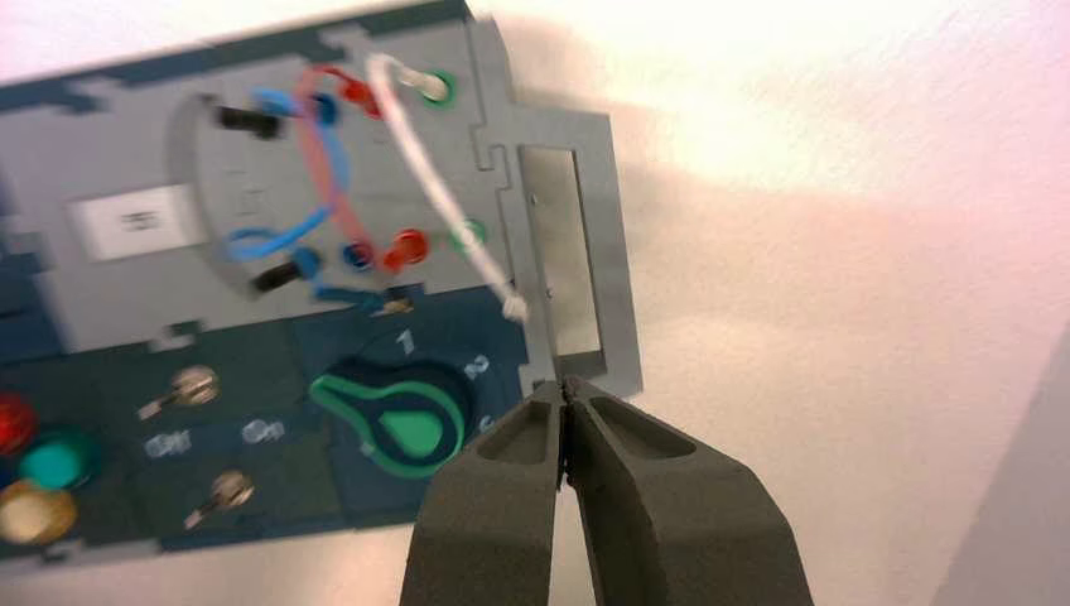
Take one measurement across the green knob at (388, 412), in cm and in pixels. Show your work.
Actual size ≈ 4.7 cm
Edge pixels: (359, 442), (442, 361)
Size in pixels = √((442 − 359)² + (442 − 361)²) = 116 px
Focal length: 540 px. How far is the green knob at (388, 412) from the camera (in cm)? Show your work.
Depth = focal length × actual size / size in pixels = 540 × 4.7 / 116 = 21.9 cm
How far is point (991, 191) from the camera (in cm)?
29.1
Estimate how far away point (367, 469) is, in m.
0.247
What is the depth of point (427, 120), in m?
0.204
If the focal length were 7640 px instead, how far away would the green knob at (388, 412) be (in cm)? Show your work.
Depth = focal length × actual size / size in pixels = 7640 × 4.7 / 116 = 309.6 cm
